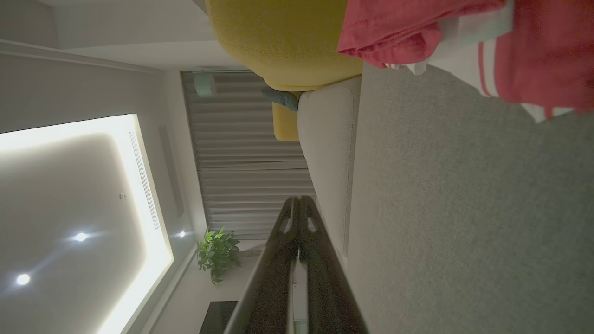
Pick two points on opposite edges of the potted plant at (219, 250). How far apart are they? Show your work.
True span: about 67.2 cm
Edge pixels: (199, 267), (234, 239)
Span in the image = sqrt((234 - 199)^2 + (267 - 239)^2) = 45 px
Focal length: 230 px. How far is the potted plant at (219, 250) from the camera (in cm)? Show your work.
Depth = focal length * true span / span in the image = 230 * 67.2 / 45 = 343.5 cm
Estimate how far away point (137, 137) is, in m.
2.67
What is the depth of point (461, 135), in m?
0.15
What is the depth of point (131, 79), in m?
2.65
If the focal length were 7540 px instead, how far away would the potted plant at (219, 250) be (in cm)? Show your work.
Depth = focal length * true span / span in the image = 7540 * 67.2 / 45 = 11259.7 cm
